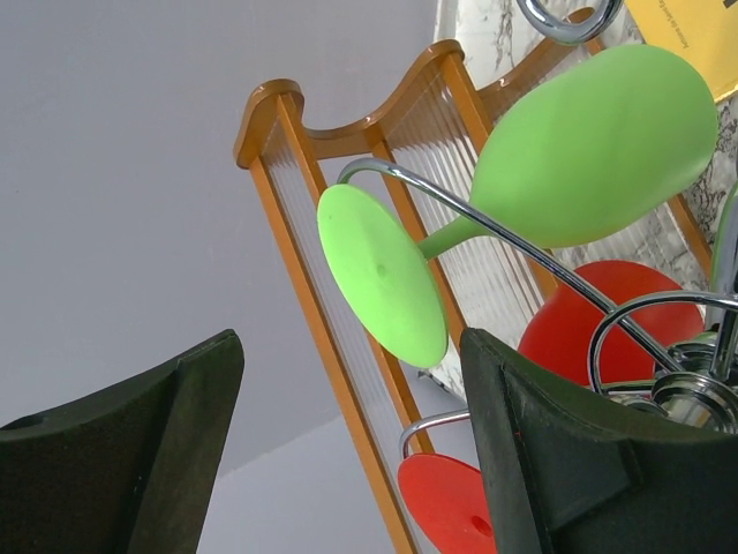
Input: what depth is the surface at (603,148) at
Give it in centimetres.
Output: 20.0
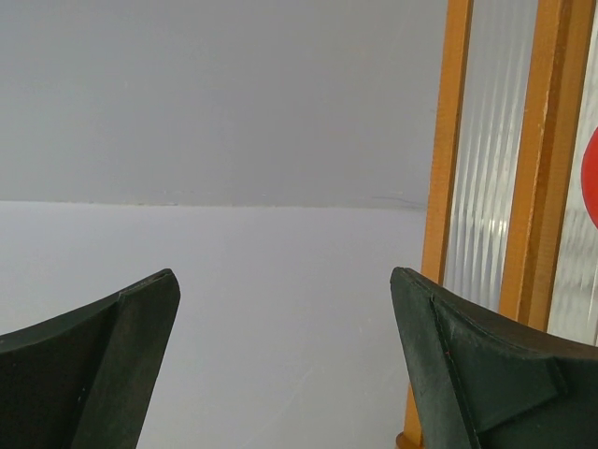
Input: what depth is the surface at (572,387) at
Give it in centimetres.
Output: 5.2
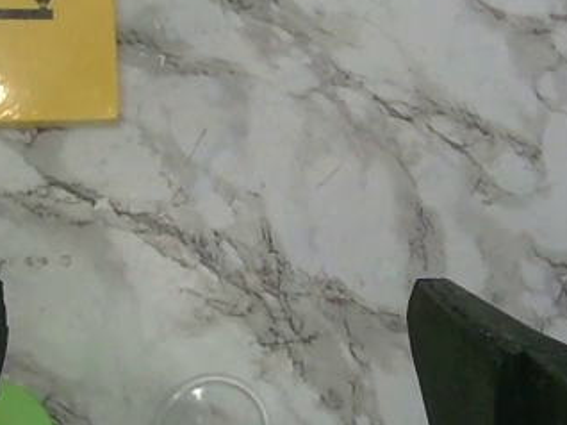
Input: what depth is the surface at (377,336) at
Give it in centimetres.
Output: 43.8
